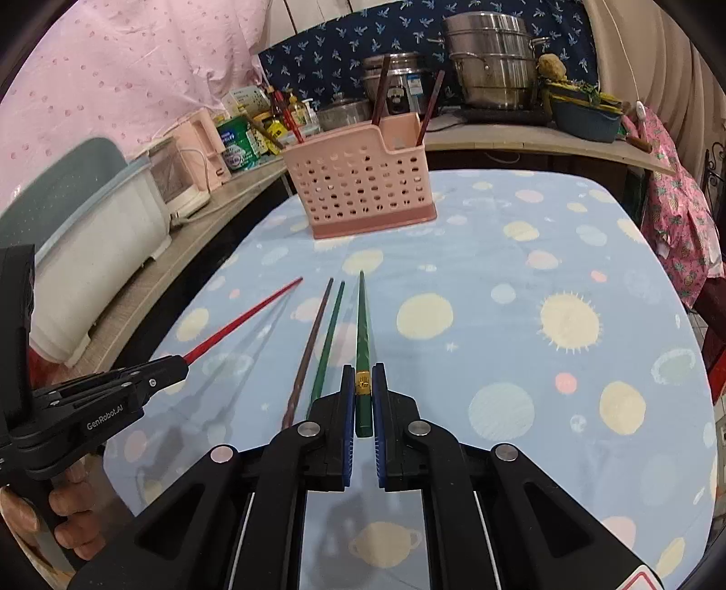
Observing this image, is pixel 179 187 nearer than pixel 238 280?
No

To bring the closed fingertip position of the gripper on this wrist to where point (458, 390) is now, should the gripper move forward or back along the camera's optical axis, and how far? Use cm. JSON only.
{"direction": "forward", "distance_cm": 6.8}

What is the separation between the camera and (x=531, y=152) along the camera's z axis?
0.533 m

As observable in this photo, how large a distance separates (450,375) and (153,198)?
21.66 inches

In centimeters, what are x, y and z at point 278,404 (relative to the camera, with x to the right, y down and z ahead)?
(-7.6, 8.8, 23.0)

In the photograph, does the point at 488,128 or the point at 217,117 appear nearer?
the point at 488,128

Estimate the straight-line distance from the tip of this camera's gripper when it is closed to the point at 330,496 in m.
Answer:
0.107

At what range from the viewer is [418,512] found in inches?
5.61

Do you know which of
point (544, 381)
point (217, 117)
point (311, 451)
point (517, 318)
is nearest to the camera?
point (311, 451)

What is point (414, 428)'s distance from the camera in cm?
7.7

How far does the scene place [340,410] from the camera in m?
0.089

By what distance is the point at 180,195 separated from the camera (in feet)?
1.800

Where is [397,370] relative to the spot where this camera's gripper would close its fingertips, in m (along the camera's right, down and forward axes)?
(0.026, 0.017, 0.096)

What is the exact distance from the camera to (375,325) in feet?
0.869

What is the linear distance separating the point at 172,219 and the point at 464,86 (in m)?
0.874

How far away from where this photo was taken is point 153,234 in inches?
15.72

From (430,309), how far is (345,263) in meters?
0.135

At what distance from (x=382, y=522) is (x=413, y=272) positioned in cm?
24.3

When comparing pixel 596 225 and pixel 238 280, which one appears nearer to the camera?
pixel 596 225

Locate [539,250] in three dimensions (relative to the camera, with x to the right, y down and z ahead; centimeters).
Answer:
(20.0, -6.2, 27.4)

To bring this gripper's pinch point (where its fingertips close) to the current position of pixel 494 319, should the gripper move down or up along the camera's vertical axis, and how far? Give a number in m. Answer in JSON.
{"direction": "up", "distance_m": 0.024}

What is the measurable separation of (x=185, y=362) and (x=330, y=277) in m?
0.202

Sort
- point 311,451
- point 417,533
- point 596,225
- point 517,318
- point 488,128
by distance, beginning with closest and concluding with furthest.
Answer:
point 311,451 < point 417,533 < point 517,318 < point 596,225 < point 488,128

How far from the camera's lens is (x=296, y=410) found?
22.1 centimetres

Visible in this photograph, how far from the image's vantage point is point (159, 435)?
22.9 cm

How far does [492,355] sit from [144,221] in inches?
21.91

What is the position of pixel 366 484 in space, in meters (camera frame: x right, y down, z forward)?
(0.001, 0.123, 0.165)
